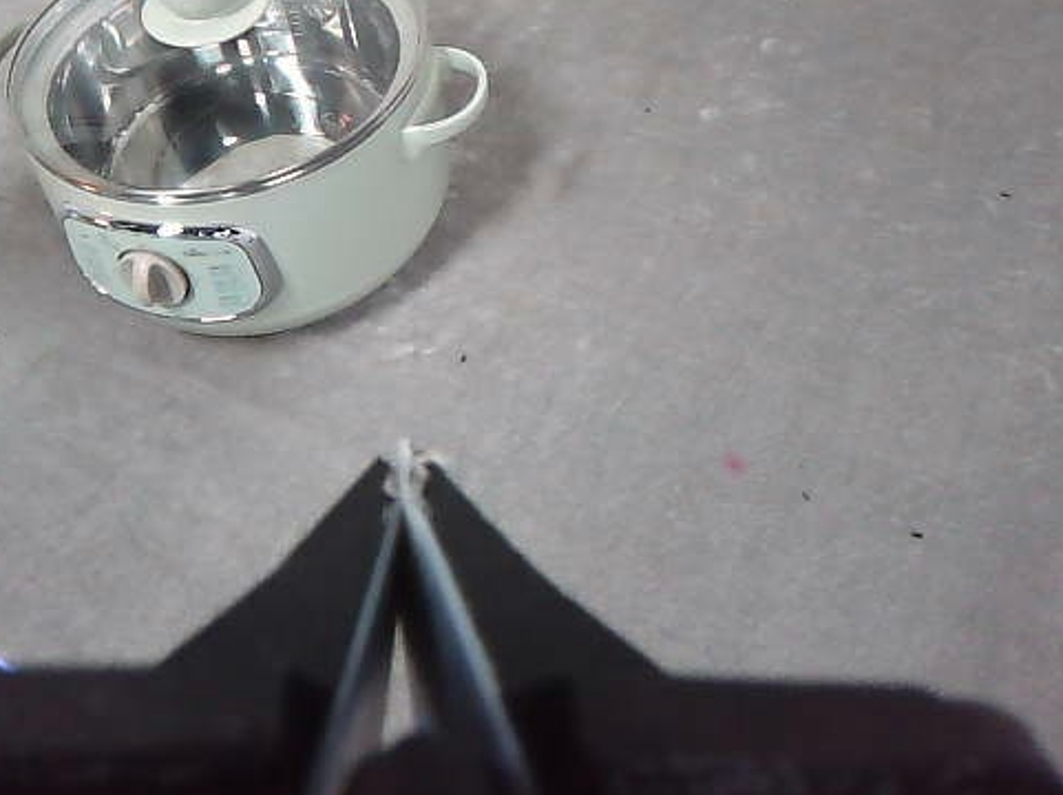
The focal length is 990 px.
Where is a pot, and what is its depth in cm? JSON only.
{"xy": [230, 113], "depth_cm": 65.3}
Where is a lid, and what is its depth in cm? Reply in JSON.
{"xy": [246, 20], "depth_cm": 52.1}
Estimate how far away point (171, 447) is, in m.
0.559
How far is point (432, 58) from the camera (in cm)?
54.9
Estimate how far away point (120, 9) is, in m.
0.598
